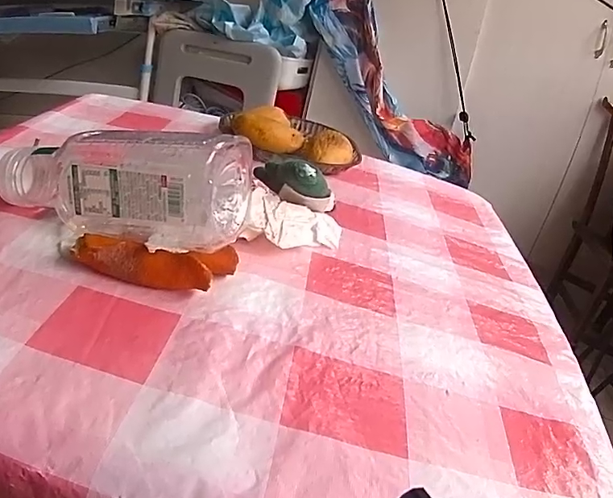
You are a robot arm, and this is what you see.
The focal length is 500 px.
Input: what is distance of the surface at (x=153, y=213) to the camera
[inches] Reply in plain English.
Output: Close to 9 in.
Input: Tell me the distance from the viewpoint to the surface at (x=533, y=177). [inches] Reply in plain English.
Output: It's roughly 53 in from the lens.
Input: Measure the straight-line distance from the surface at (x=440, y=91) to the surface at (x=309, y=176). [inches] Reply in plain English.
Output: I'd say 42 in.
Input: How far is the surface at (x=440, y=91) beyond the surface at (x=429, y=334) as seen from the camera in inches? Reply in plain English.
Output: About 38 in further away.
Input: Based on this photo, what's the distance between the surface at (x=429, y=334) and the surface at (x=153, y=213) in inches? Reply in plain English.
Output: Looks like 6 in.
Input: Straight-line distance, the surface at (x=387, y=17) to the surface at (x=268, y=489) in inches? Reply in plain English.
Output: Approximately 49 in.
